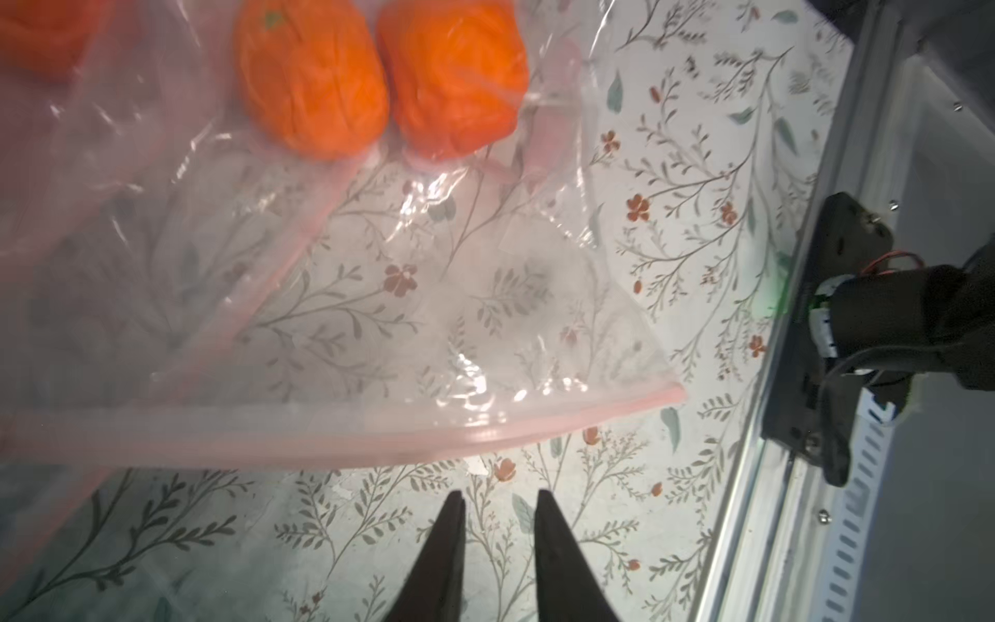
1. How far ahead of the fingertips, along the approach axis, is the oranges at (313, 81)? (in centimetres) No need to be exact. Leave out the unit.
10
2. Find the gripper displacement, left-right and up-down in the camera view, that aligns it with the oranges at (313, 81). (in centimetres) No need to be exact. Leave out the unit. Positive means left and up.
[7, 10]
3. How far apart sideways are the gripper tips and the zip-top bag at (377, 322), and in what direction? (in centimetres) No need to be exact. Leave out the unit. Use signs: + is left.
6
4. Please estimate how far the zip-top bag at (377, 322) lies ahead of the gripper tips along its pointing axis. (in centimetres) No need to be exact. Leave out the unit.
10
